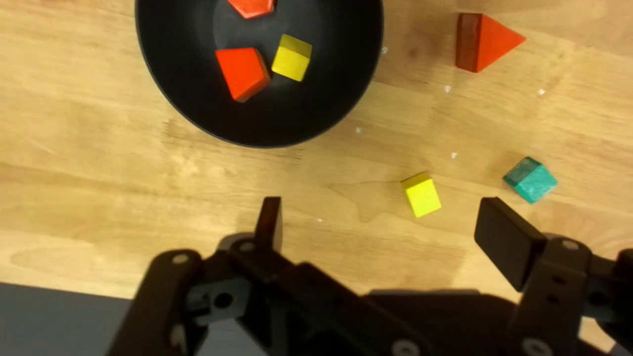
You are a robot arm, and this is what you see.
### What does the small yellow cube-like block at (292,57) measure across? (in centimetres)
Around 2.8 centimetres

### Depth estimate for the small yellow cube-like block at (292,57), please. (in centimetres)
Around 30.6 centimetres

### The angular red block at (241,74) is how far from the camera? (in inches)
Around 11.3 inches

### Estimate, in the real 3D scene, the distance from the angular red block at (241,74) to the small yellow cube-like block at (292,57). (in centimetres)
Around 4.8 centimetres

